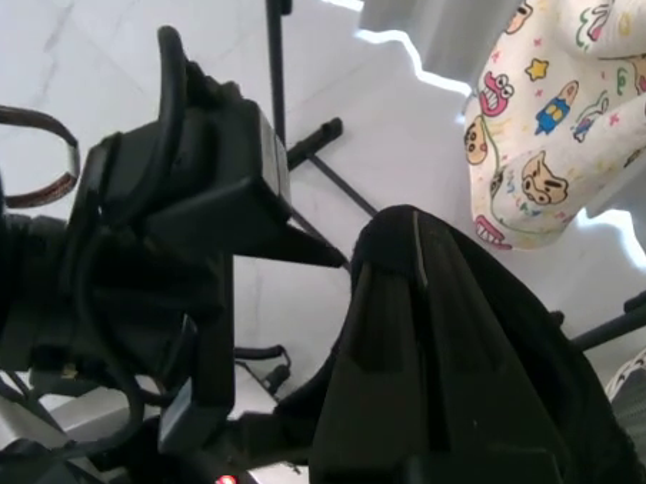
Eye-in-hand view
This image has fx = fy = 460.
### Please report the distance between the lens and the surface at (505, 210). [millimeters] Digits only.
425

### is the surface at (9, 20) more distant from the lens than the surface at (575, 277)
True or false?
True

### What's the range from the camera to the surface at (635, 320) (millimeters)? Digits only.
559

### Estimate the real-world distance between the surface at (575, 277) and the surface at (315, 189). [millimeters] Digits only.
656

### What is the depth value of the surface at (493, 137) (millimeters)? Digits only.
498

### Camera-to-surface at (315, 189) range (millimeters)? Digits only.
1120

